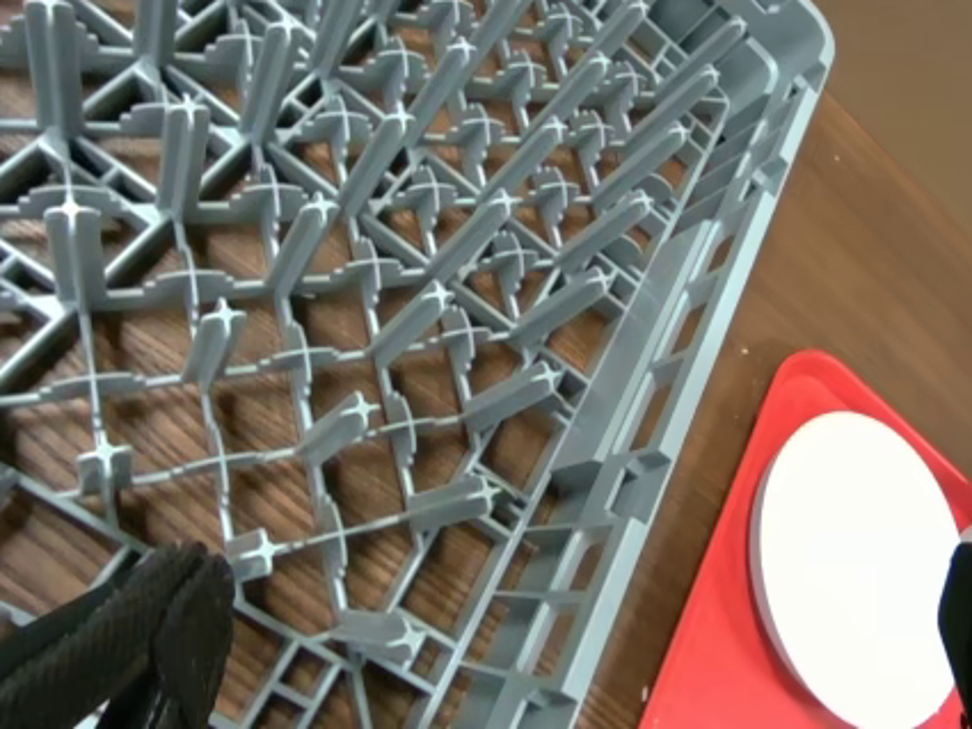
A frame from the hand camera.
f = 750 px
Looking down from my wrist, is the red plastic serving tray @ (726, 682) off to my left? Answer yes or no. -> no
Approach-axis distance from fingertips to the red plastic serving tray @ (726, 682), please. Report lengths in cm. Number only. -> 19.8
